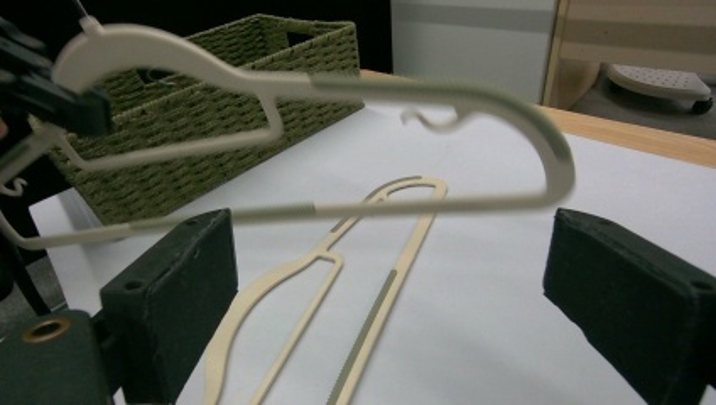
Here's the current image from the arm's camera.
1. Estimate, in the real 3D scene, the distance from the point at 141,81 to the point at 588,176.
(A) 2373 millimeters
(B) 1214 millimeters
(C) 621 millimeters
(C)
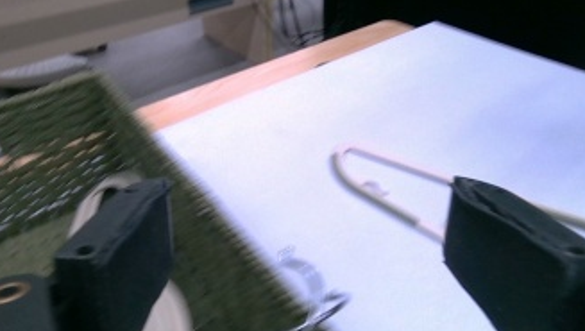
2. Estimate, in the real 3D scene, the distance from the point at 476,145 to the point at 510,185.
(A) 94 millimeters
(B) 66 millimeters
(B)
